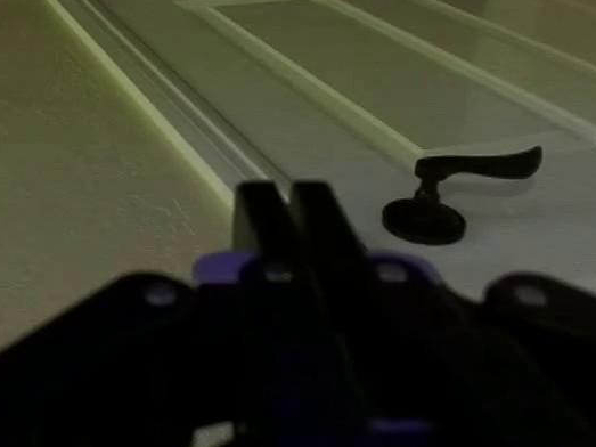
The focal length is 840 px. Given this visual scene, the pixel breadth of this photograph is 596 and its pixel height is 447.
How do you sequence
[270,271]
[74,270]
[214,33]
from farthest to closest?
[214,33]
[74,270]
[270,271]

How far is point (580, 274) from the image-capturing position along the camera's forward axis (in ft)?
2.187

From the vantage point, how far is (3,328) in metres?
0.522

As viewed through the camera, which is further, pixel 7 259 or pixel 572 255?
pixel 572 255

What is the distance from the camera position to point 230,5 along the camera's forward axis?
1.259m

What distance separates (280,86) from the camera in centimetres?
96.4

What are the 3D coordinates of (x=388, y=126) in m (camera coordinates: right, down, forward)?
(0.089, -0.101, 0.883)

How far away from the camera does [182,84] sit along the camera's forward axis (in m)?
0.930

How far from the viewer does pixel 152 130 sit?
0.819 m

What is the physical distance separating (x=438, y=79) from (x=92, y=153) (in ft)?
1.494

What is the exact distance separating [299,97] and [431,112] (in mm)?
140

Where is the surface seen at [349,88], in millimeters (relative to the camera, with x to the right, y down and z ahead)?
(56, -155, 974)

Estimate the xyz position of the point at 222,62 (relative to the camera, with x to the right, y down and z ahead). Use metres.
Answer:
(-0.093, -0.199, 1.022)

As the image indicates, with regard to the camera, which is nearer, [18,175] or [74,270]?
[74,270]

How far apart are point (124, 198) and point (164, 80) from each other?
264 mm

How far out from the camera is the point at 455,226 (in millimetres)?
699

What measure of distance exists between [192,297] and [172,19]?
3.612ft

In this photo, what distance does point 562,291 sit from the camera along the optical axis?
13.3 centimetres

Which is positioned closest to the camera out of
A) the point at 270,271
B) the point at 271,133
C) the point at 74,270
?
the point at 270,271

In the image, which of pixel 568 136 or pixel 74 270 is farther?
pixel 568 136

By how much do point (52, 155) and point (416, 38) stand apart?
0.587 meters

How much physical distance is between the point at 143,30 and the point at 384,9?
375 mm

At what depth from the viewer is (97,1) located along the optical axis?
1203 mm
